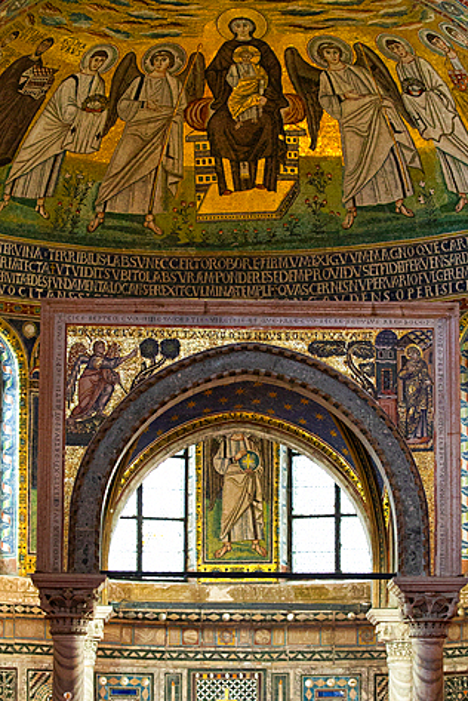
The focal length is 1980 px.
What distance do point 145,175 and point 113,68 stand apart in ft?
5.54

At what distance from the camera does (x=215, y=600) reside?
2927 cm

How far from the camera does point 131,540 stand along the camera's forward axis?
2985 centimetres

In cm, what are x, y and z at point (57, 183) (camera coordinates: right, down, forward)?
(-247, -234, 2778)

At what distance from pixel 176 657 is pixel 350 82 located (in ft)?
28.4

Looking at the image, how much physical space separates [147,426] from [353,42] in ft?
19.3

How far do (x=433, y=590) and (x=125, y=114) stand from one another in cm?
786

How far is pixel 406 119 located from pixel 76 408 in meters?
6.08

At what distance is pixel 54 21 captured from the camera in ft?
86.0

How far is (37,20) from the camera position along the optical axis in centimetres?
2606

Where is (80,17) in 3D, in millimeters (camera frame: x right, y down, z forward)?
(-2024, -4399, 26322)

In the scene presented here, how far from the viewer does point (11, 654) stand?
1065 inches

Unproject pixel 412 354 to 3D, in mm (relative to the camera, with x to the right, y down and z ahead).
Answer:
(2371, 59, 26356)

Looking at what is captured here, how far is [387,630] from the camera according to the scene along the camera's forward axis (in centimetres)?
2691

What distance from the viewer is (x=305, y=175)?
2825cm

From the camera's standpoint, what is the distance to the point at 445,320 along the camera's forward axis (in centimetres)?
2632

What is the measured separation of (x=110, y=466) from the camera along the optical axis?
2590 cm

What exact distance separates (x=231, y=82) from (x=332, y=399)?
4778 millimetres
